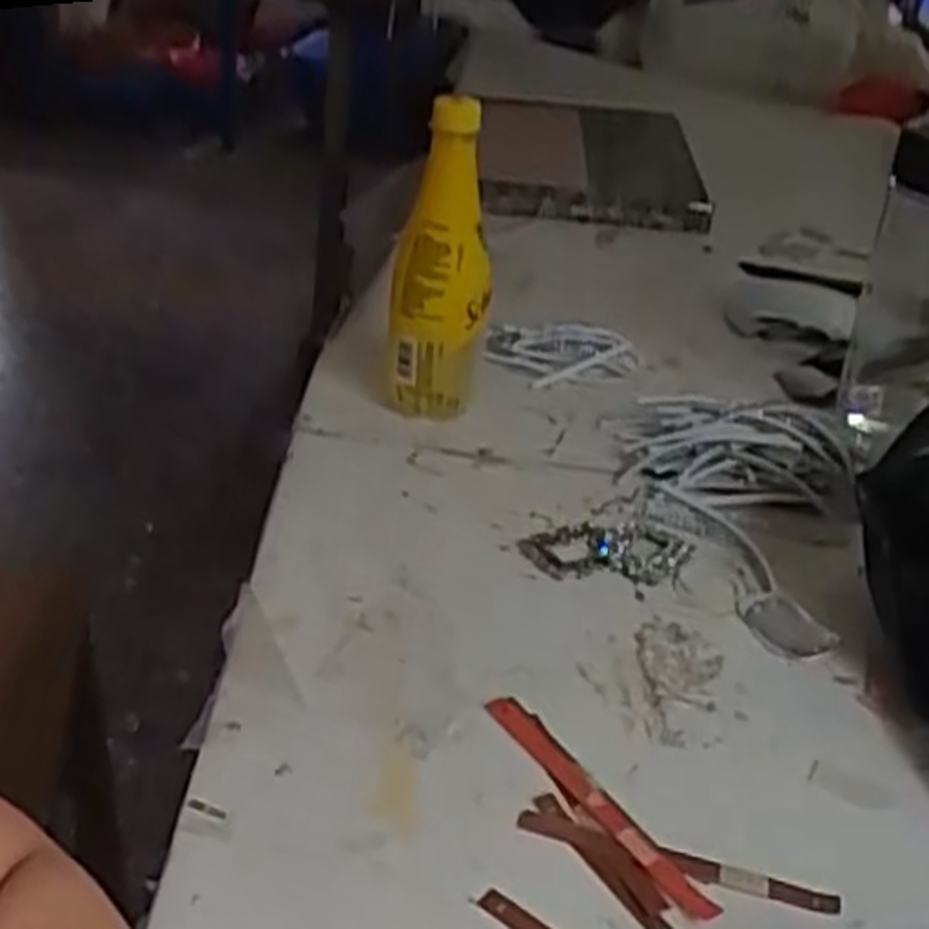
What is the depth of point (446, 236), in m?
0.756
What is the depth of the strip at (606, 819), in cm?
53.6
